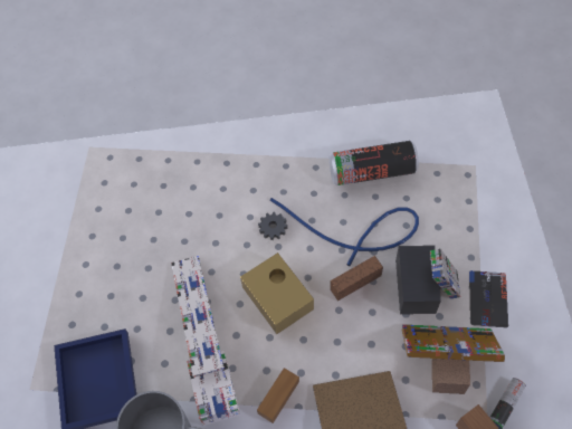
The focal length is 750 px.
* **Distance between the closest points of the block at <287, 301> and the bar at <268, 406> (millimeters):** 57
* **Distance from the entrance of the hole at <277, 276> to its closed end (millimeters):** 17
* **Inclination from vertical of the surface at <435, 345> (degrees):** 42
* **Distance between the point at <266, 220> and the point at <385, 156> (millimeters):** 209
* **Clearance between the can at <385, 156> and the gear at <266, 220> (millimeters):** 95
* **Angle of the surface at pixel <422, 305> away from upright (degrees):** 2
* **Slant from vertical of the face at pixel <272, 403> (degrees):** 89
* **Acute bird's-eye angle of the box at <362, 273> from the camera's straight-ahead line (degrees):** 63
